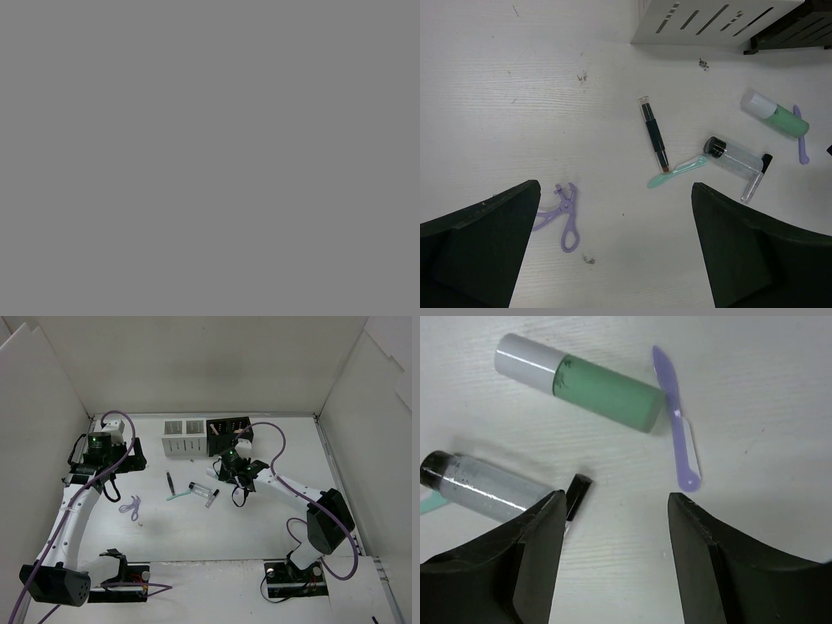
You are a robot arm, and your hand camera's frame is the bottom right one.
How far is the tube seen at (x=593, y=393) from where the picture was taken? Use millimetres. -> 209 mm
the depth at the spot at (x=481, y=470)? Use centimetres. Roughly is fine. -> 24 cm
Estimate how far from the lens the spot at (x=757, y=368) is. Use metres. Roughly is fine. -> 0.22 m
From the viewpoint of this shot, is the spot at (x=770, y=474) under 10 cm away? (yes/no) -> No
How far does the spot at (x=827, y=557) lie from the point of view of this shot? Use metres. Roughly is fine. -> 0.24 m
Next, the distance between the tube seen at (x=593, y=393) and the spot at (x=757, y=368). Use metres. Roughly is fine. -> 0.11 m
